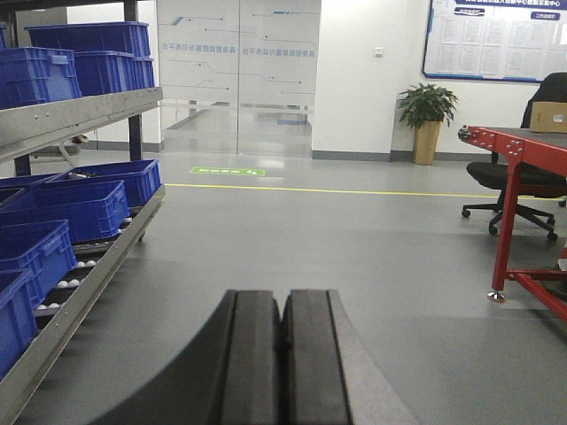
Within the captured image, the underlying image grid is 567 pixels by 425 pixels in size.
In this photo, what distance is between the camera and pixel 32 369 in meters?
1.009

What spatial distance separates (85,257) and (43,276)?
1.073 feet

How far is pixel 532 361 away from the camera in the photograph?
165.5 cm

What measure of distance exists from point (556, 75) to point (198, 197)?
279.8cm

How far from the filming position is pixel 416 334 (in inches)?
70.60

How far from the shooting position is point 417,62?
17.185 ft

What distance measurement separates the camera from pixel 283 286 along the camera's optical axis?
2134 millimetres

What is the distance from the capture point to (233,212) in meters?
3.177

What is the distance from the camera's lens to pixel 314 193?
3.781 metres

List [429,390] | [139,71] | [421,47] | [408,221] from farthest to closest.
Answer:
[421,47], [408,221], [139,71], [429,390]

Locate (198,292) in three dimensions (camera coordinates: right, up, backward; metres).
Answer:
(-0.364, -0.468, -2.039)

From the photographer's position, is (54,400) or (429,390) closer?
(54,400)

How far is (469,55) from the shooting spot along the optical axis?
5.225 meters

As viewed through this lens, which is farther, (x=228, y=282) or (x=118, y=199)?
(x=228, y=282)

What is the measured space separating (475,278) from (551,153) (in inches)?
32.82

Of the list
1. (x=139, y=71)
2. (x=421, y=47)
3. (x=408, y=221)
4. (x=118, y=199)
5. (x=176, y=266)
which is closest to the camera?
(x=118, y=199)

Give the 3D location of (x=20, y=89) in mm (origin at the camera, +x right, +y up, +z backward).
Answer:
(-666, 270, -1132)

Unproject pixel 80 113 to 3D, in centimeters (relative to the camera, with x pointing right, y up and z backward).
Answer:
(-58.8, 23.8, -130.3)

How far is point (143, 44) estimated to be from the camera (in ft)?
7.021

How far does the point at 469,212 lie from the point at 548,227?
20.90 inches

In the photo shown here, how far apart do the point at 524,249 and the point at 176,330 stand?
2.219 meters

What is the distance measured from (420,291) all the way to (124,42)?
5.977 ft

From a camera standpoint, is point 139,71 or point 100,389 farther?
point 139,71
